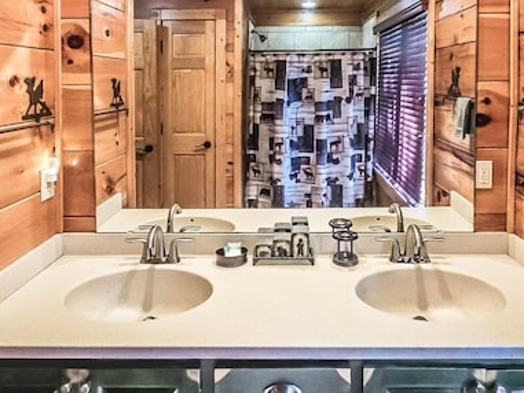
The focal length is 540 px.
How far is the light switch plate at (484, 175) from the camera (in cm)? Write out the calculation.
Edges: (484, 160), (484, 189)
Physical span ~ 10.2 cm
Span in pixels = 189 - 160 = 29 px
Distance = focal length * physical span / span in pixels = 540 * 10.2 / 29 = 189.9 cm
